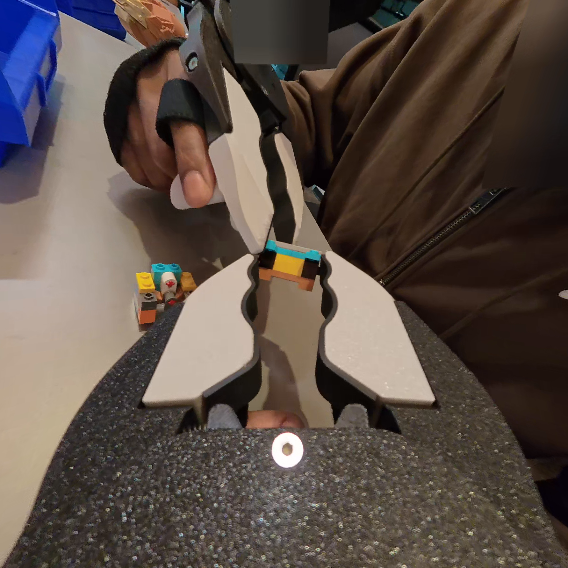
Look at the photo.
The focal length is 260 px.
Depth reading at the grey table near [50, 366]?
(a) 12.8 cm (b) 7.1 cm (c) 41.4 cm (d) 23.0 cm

(a) 12.8 cm

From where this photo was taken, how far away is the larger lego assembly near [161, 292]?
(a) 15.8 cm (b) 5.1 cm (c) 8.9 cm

(a) 15.8 cm

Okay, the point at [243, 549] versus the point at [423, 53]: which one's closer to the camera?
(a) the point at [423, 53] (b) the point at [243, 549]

(b) the point at [243, 549]

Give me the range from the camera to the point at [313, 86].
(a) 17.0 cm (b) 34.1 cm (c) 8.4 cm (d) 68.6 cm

(b) 34.1 cm

